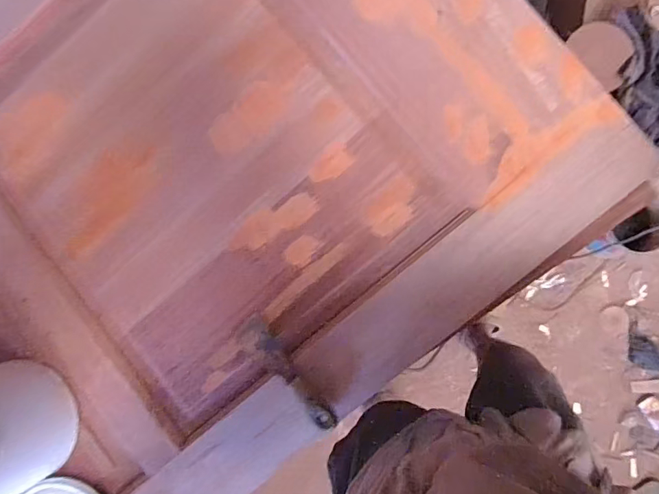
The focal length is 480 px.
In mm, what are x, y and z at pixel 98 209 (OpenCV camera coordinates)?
(-333, -54, 724)

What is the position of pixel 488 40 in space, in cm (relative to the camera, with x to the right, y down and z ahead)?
(20.1, -26.1, 59.1)

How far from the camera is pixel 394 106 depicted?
0.62m

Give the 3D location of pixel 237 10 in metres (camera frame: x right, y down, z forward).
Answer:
(-0.123, -0.321, 0.662)

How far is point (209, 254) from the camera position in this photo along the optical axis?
67.8 cm

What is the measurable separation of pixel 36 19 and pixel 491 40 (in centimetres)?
64.6

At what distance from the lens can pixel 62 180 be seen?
2.410ft

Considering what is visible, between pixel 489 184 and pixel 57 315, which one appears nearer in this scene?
pixel 489 184

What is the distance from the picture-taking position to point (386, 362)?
614 mm

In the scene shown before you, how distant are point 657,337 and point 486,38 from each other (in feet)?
4.10

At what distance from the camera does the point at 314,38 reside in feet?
2.12

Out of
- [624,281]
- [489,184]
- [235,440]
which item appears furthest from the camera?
[624,281]

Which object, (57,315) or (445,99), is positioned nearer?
(445,99)

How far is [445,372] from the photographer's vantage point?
4.940ft

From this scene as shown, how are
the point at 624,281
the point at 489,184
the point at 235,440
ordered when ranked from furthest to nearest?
1. the point at 624,281
2. the point at 235,440
3. the point at 489,184

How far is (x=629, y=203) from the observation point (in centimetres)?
57.9

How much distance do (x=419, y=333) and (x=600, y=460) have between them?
49.75 inches

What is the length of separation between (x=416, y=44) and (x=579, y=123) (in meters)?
0.23

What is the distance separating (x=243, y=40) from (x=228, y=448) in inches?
21.81

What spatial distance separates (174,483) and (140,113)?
512 millimetres

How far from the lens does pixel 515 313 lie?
4.822 feet

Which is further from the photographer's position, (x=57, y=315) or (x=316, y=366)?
(x=57, y=315)

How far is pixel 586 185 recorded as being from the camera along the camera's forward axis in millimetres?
566
